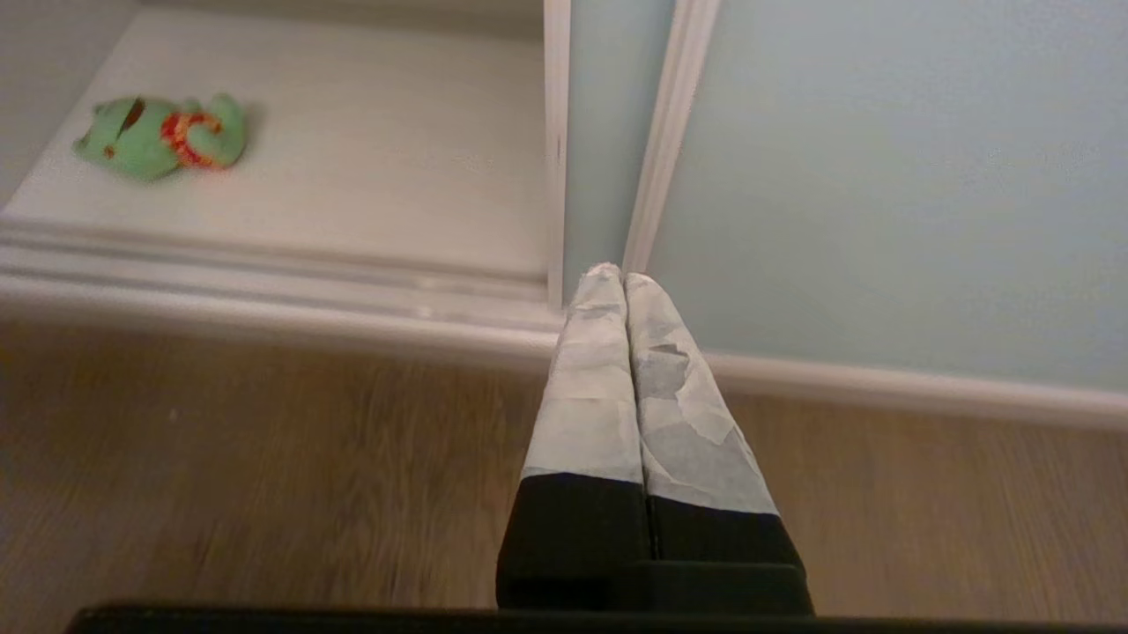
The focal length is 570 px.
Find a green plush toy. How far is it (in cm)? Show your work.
Pixel: (154, 135)
Edges: (157, 100), (160, 175)
Size in the image = √((160 - 157)² + (175 - 100)²) = 75 px
Actual size ≈ 10.1 cm
Distance = focal length × actual size / size in the image = 570 × 10.1 / 75 = 76.8 cm
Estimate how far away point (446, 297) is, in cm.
73.8
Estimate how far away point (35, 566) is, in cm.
64.8
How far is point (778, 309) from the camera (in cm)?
58.5
